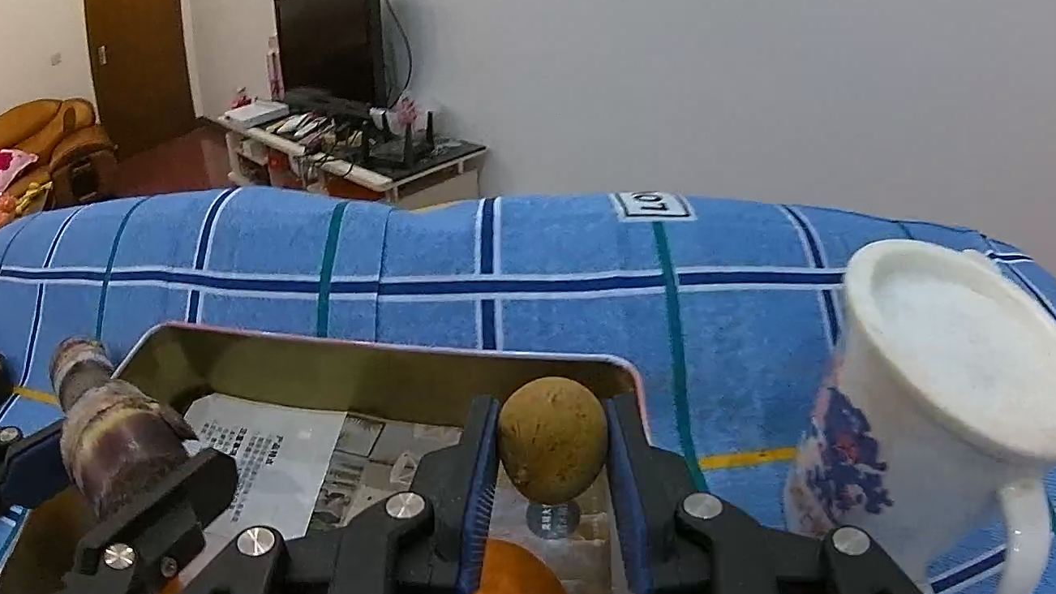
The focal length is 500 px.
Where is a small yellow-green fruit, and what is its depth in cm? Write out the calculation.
Pixel: (552, 435)
Edges: (552, 377), (552, 504)
Size in the image = 504 − 377 = 127 px
Real size ≈ 2.9 cm
Depth = focal length × real size / size in the image = 500 × 2.9 / 127 = 11.4 cm
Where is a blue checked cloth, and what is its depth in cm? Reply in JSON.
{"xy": [719, 296], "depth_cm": 21.1}
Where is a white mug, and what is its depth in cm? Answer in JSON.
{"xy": [954, 395], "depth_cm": 8.8}
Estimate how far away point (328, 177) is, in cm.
142.4
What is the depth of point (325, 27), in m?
1.528
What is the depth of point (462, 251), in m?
0.217
